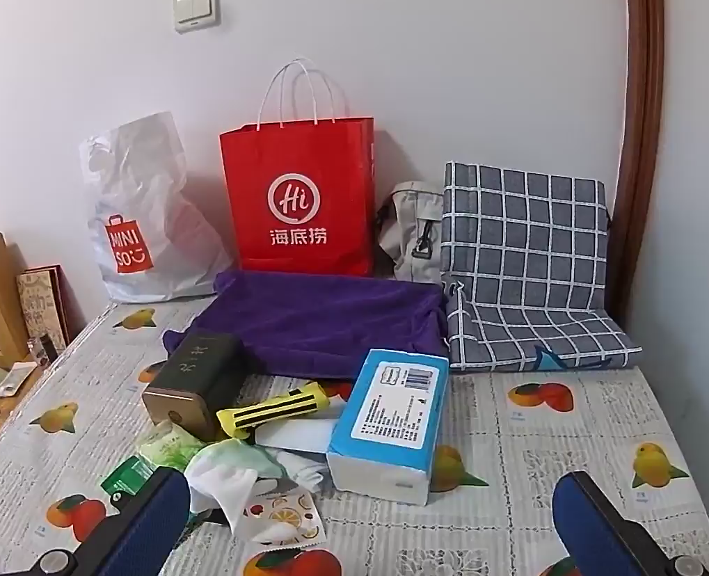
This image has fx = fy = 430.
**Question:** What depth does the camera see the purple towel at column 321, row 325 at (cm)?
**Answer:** 61.9

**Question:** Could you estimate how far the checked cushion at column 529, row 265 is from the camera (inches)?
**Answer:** 23.8

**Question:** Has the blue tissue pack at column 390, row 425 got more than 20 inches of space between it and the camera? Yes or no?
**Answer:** No

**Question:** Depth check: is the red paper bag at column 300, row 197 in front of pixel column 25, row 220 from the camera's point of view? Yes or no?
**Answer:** Yes

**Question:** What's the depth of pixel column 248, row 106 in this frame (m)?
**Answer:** 0.726

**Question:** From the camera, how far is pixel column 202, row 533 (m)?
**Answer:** 0.328

